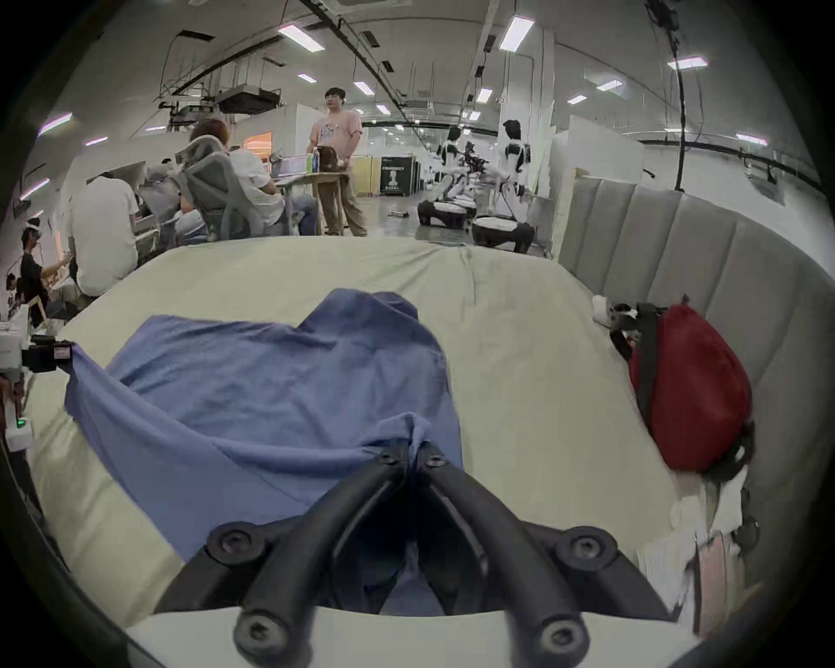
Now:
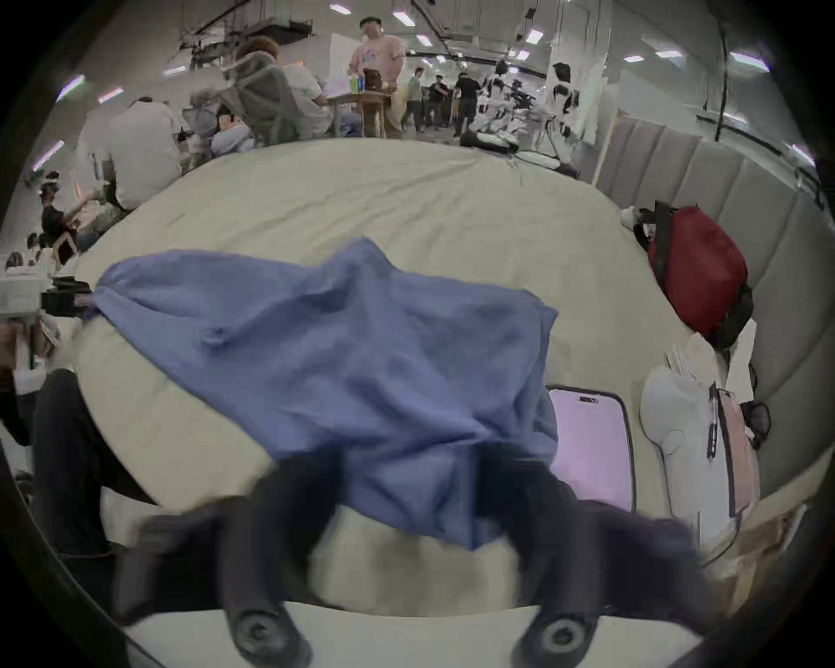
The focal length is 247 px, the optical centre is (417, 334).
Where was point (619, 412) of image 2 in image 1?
out of view
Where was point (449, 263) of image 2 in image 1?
hidden
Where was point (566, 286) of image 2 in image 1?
hidden
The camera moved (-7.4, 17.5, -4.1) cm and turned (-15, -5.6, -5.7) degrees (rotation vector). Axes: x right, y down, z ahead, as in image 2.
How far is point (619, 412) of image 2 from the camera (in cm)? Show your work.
Same point in image 1: out of view, so can't triangulate
Depth ≈ 13.9 cm
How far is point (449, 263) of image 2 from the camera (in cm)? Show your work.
Same point in image 1: hidden, so can't triangulate
Depth ≈ 24.2 cm
